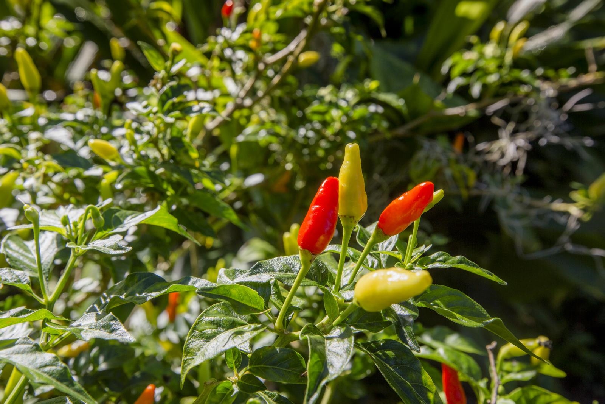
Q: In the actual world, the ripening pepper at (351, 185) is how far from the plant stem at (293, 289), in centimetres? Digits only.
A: 4.4
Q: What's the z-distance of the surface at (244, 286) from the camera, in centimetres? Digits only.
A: 21.7
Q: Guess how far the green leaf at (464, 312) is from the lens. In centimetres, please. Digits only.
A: 21.8
